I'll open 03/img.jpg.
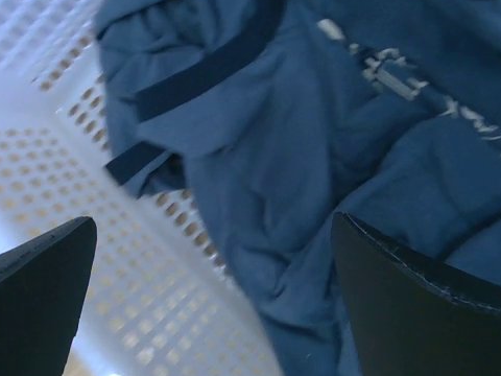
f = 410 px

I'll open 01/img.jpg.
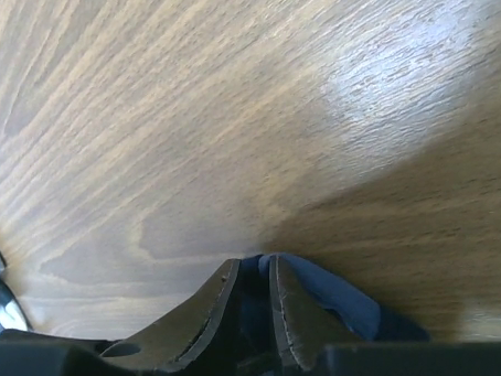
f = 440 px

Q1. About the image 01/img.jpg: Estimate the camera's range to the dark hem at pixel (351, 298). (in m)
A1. Roughly 0.137 metres.

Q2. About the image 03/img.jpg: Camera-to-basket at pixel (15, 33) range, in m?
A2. Roughly 0.238 metres.

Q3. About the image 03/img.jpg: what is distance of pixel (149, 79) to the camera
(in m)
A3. Roughly 0.239 metres.

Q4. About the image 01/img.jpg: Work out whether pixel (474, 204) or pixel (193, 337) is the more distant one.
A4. Pixel (474, 204).

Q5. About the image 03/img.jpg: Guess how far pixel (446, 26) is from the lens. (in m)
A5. Roughly 0.201 metres.

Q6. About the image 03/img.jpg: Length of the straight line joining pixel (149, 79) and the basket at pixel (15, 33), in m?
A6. Roughly 0.088 metres.

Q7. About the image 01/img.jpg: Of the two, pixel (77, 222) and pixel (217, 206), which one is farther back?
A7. Pixel (77, 222).

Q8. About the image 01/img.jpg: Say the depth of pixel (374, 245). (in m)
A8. Roughly 0.130 metres.

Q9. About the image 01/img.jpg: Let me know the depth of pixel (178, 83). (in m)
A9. Roughly 0.155 metres.

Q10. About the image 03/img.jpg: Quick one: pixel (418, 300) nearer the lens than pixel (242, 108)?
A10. Yes.

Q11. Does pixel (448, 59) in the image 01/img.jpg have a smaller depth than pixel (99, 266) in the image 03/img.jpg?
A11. Yes.

